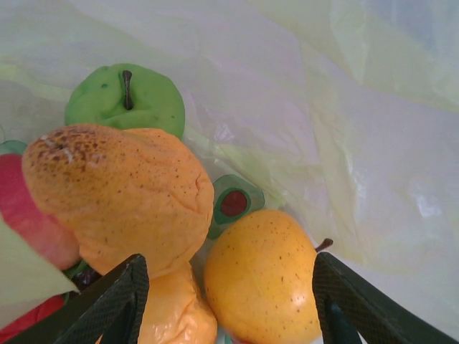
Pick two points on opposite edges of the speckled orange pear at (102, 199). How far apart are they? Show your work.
Physical size: about 7.2 cm
Edge pixels: (31, 195), (212, 207)
Apparent size = sqrt((212 - 31)^2 + (207 - 195)^2) = 181 px
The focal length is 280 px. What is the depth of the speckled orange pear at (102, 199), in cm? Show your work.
Distance = focal length * physical size / apparent size = 280 * 7.2 / 181 = 11.1 cm
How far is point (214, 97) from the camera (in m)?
0.24
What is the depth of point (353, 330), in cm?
7.9
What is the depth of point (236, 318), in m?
0.14
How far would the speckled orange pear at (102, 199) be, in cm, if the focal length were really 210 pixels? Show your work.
Distance = focal length * physical size / apparent size = 210 * 7.2 / 181 = 8.4 cm
